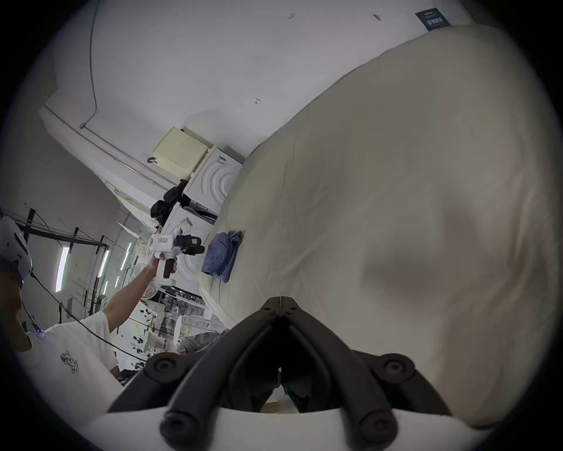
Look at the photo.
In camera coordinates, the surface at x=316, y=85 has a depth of 30in.
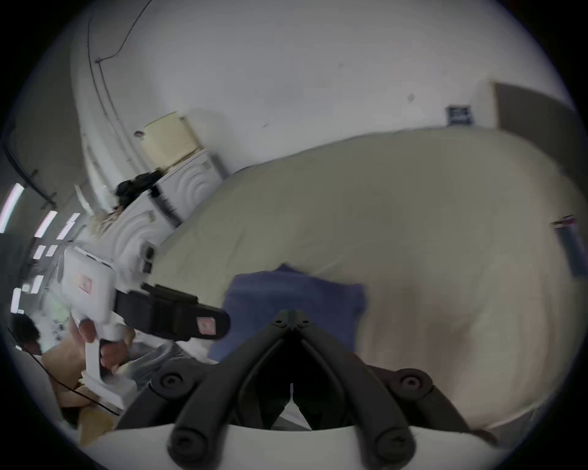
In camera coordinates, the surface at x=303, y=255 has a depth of 13in.
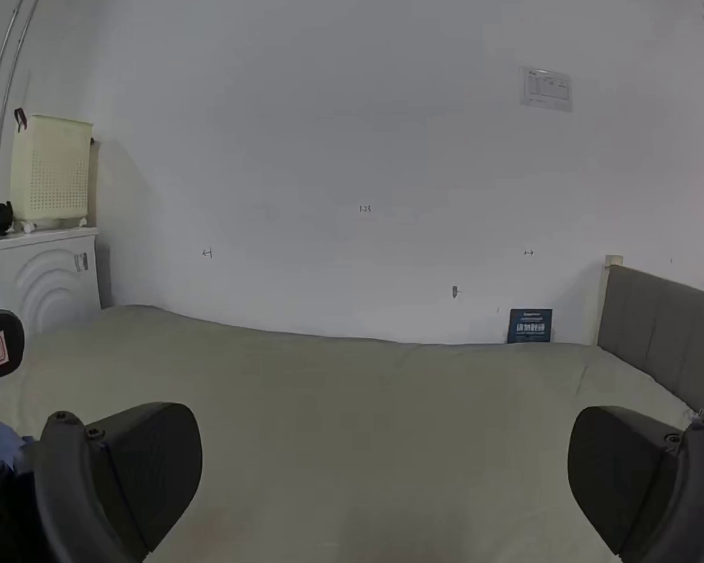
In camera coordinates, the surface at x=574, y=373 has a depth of 32in.
